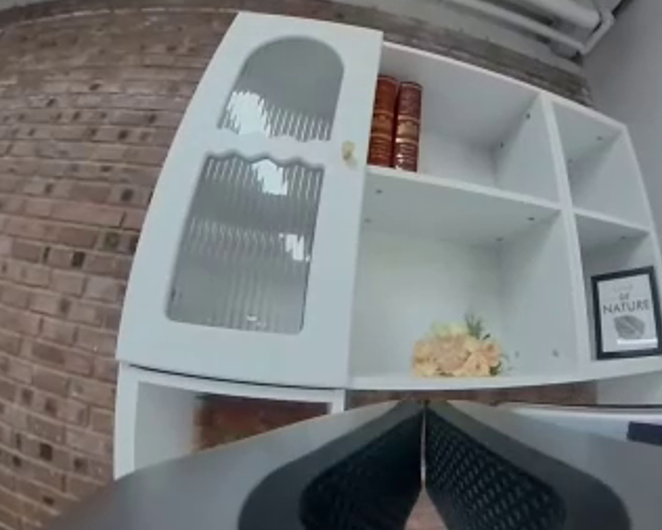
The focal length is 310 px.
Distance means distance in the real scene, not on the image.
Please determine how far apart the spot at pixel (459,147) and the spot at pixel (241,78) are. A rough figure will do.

distance from the spot at pixel (459,147) to the spot at pixel (241,78) is roughly 58 centimetres

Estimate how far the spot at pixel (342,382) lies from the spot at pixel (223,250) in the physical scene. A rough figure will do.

From the spot at pixel (223,250) to the spot at pixel (342,382) it is 23 centimetres.

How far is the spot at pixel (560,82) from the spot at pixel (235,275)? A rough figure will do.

The distance from the spot at pixel (560,82) to the spot at pixel (235,275) is 148 centimetres.

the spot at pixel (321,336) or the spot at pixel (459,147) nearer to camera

In the comparison between the spot at pixel (321,336) and the spot at pixel (459,147), the closer to the camera is the spot at pixel (321,336).

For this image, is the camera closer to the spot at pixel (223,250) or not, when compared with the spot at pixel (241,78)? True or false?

true

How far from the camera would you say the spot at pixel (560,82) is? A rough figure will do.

The depth of the spot at pixel (560,82) is 100 centimetres.

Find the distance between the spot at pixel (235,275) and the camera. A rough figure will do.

The spot at pixel (235,275) lies at roughly 43 centimetres from the camera.

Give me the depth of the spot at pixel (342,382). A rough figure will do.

The estimated depth of the spot at pixel (342,382) from the camera is 40 centimetres.

